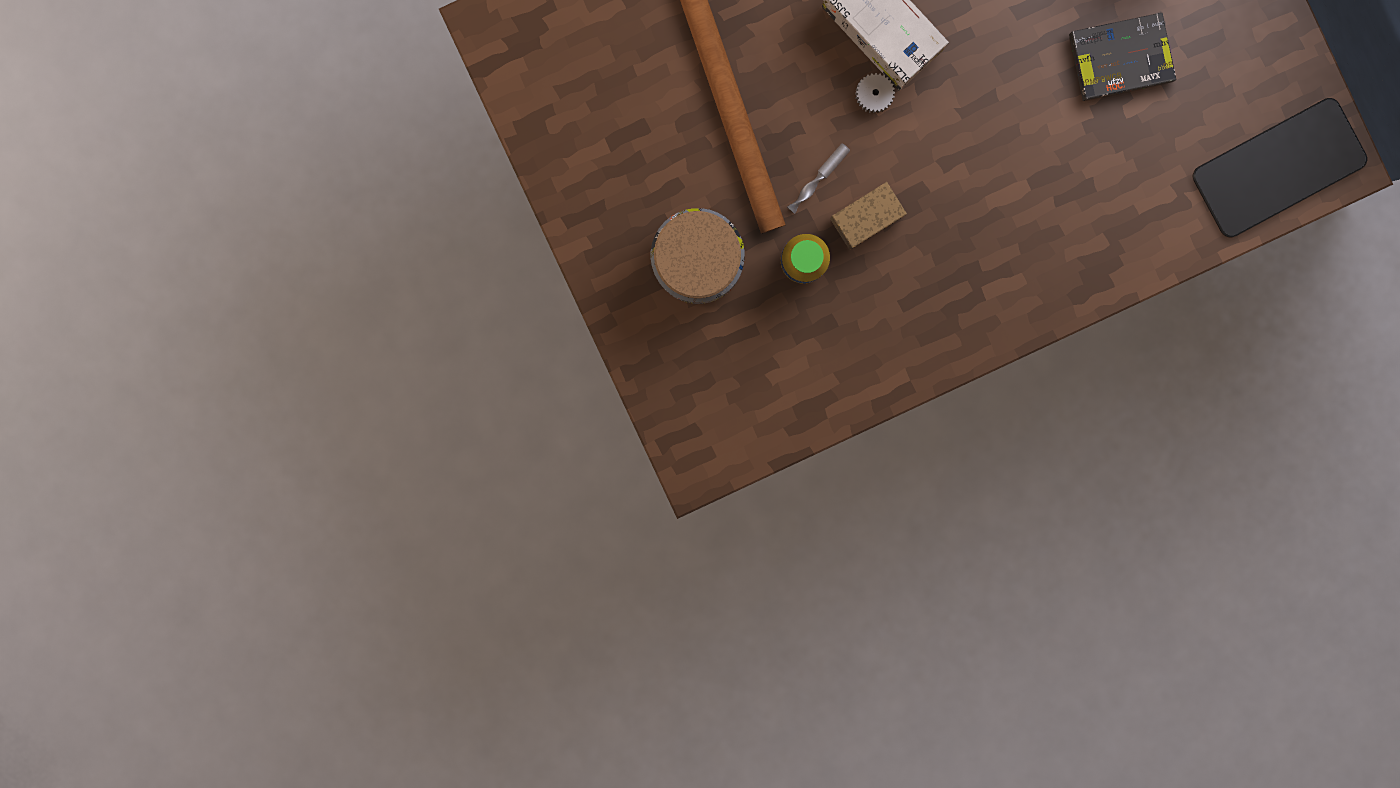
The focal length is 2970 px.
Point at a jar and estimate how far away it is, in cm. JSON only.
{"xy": [697, 255], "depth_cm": 274.9}
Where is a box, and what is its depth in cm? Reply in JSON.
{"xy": [868, 215], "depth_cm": 280.1}
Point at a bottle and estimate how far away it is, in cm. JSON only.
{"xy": [805, 258], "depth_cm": 274.3}
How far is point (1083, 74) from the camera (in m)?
2.827
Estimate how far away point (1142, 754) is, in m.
3.495
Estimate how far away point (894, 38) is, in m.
2.768
